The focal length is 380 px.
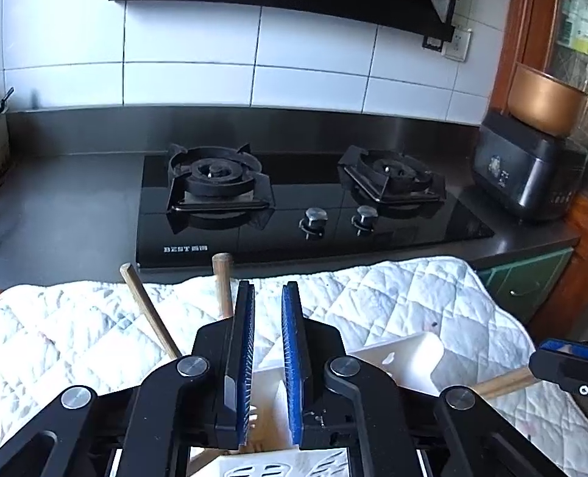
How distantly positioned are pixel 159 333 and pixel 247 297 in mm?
109

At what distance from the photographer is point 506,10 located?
94.5 cm

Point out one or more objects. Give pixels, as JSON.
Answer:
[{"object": "wooden stick", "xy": [224, 283]}]

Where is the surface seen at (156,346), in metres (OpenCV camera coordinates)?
(-0.153, 0.126, 0.397)

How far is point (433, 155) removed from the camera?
3.710ft

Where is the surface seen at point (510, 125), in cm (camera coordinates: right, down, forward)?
(55.9, -27.1, 81.5)

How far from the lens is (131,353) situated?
380 mm

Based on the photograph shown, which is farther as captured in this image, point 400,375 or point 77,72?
point 77,72

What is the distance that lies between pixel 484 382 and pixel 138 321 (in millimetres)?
375

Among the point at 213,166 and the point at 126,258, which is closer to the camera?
the point at 126,258

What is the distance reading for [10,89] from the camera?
642 mm

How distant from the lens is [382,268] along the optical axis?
58.2 centimetres

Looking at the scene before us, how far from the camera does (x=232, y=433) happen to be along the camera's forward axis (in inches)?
2.80

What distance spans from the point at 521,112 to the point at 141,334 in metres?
0.957

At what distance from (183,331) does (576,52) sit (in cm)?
127.4

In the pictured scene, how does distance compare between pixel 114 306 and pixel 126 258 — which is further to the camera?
pixel 126 258

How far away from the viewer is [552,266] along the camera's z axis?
33.38 inches

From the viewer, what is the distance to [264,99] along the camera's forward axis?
0.915 metres
